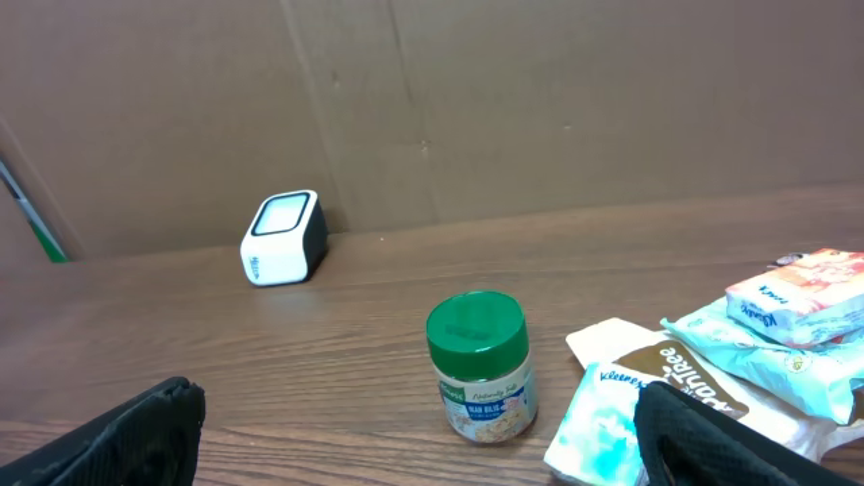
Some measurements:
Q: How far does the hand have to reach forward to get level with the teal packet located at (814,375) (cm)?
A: 9.8 cm
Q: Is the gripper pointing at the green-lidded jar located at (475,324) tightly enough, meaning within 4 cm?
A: no
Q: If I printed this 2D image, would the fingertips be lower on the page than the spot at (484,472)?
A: no
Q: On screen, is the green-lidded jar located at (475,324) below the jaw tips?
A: no
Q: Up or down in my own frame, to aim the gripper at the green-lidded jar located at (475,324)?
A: down
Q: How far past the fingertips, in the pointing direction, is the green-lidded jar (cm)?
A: 16.2 cm
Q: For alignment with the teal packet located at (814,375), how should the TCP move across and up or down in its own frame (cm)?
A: right 19.2 cm; down 8.0 cm
